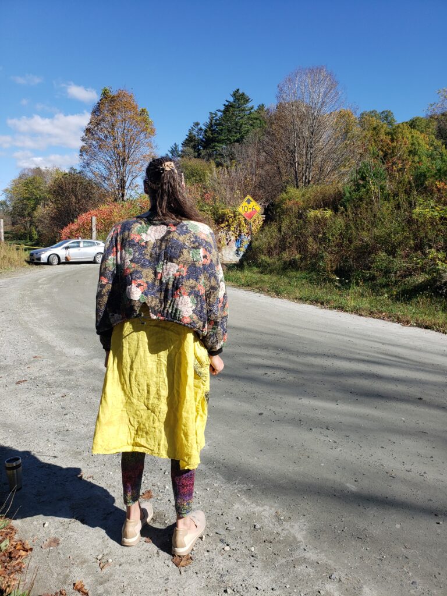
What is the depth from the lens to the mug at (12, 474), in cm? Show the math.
Edge pixels: (12, 457), (14, 491)
Physical size across the line of sight ≈ 18.7 cm
Apparent size = √((14 − 12)² + (491 − 457)²) = 34 px
Focal length ≈ 450 px
Depth = focal length × physical size ÷ apparent size = 450 × 18.7 ÷ 34 = 247.5 cm
